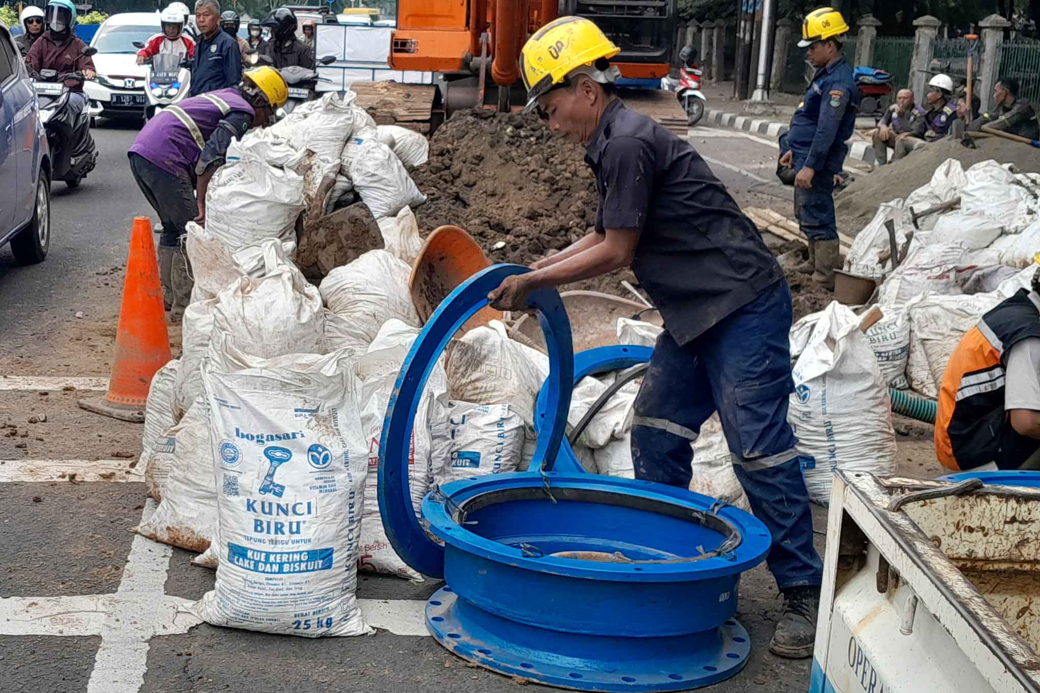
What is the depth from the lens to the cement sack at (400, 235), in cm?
832.8
